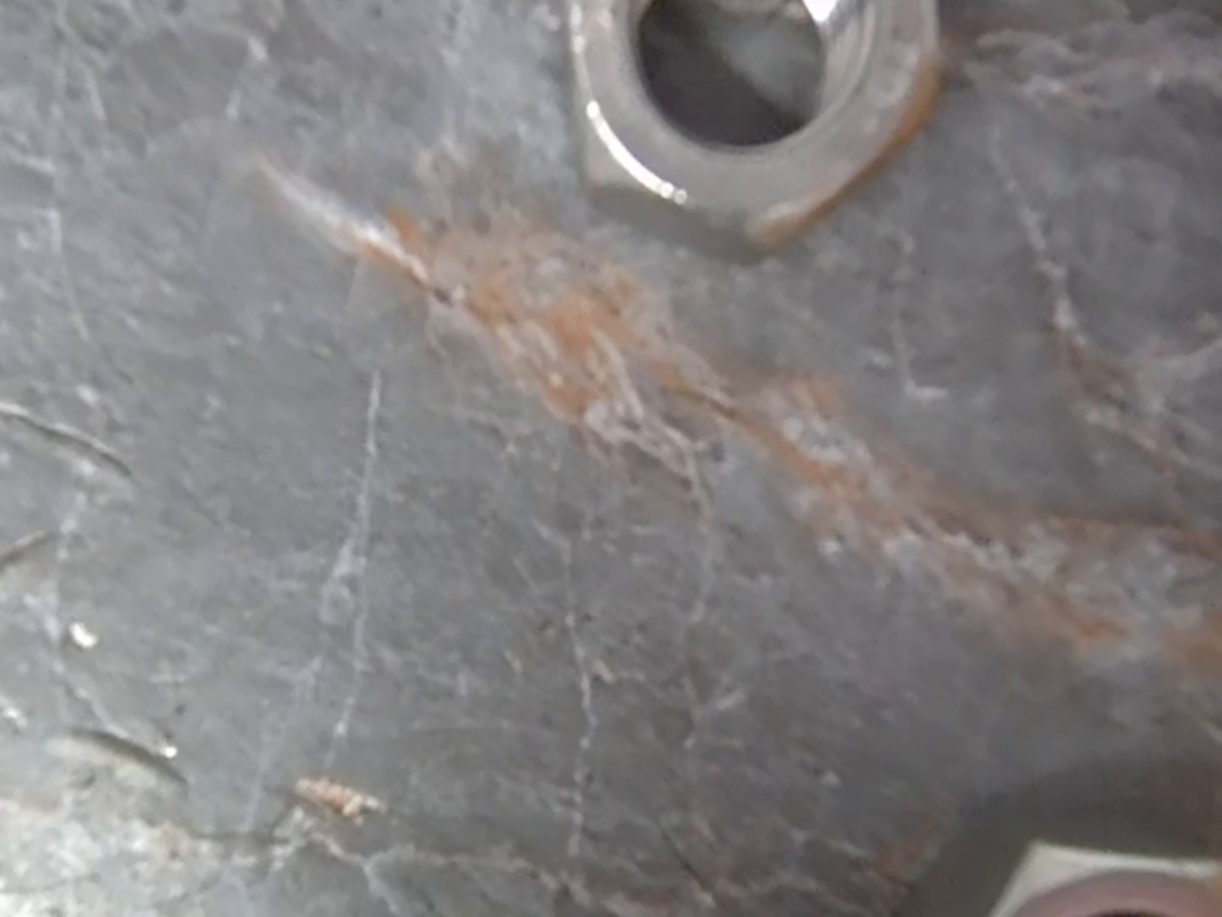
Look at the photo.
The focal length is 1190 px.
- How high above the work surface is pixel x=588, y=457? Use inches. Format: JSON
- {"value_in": 0.0}
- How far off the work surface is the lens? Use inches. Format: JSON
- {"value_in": 3.7}
